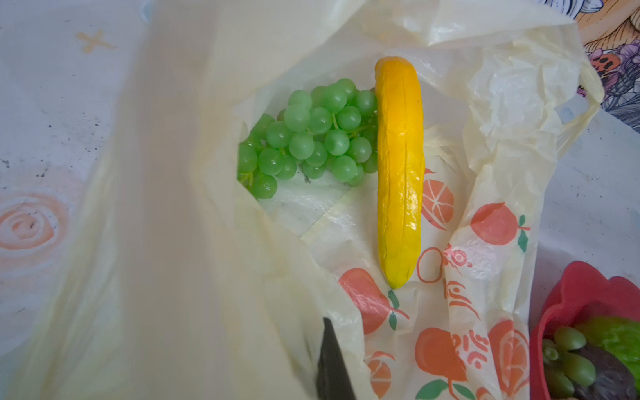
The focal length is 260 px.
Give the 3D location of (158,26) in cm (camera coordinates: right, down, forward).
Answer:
(-13.5, -13.6, 21.3)

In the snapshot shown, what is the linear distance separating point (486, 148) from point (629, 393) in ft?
0.666

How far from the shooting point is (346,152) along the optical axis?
0.638ft

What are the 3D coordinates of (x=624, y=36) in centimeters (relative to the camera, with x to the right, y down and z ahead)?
(53.1, -26.6, 44.8)

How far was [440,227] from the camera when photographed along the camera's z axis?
26.3 cm

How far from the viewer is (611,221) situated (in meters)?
0.407

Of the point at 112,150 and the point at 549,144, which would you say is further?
the point at 549,144

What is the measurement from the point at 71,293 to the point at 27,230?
0.043 meters

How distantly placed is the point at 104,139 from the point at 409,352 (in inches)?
9.79

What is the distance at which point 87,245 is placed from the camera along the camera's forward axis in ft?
0.510

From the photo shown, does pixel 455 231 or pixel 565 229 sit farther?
pixel 565 229

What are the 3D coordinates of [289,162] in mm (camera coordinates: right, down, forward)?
(-22, -26, 187)

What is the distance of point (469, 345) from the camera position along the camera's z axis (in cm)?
17.8

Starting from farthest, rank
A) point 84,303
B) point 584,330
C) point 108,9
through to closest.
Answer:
point 584,330, point 108,9, point 84,303

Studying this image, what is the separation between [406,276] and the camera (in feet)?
0.679

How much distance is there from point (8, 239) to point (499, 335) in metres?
0.314

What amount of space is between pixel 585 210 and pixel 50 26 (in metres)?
0.636

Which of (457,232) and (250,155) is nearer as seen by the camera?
(250,155)

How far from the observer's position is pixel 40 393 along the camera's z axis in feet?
0.429

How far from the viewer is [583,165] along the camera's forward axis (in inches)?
17.18

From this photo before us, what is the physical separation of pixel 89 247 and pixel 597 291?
0.426 meters

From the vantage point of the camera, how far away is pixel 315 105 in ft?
0.623

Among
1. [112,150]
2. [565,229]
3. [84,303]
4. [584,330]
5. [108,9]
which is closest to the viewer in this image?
[84,303]
